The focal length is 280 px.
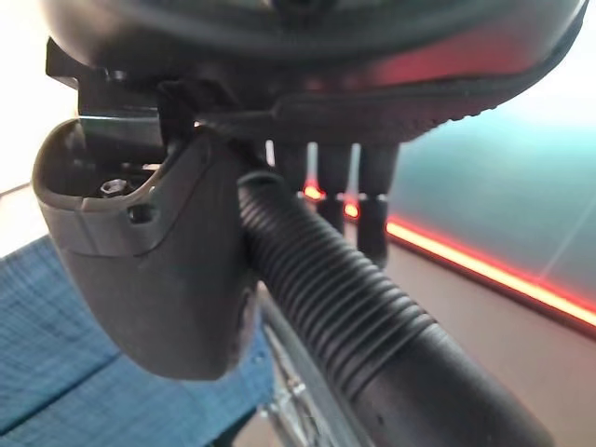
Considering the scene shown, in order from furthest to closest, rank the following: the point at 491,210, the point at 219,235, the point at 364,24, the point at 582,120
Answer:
the point at 491,210
the point at 582,120
the point at 219,235
the point at 364,24

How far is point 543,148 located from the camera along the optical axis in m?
0.60

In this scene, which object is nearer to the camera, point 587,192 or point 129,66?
point 129,66

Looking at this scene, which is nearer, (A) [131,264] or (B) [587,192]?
(A) [131,264]

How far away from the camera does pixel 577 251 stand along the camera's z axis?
0.67 metres

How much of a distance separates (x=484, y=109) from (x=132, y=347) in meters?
0.10

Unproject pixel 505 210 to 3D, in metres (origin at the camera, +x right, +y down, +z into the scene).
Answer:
(0.541, -0.055, 0.730)

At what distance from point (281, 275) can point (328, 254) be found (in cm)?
1.4

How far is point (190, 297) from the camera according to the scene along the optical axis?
0.223 feet

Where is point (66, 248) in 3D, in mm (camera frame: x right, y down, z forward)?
(-48, 3, 58)

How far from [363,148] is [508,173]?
0.76 metres

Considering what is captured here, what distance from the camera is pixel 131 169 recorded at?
6.1 cm

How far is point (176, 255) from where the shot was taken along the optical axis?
62 mm

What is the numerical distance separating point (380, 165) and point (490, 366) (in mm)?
828

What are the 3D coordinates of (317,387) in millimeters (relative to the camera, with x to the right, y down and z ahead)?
(5, 40, 71)

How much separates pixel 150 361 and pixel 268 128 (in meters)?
0.07

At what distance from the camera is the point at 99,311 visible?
0.06 meters

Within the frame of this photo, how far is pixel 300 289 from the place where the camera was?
0.212 ft

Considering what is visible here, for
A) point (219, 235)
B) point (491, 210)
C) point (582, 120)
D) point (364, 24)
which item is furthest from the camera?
point (491, 210)

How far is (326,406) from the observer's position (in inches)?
2.73

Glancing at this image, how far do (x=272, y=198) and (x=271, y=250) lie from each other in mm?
17

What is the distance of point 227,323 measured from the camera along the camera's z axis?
2.99 inches
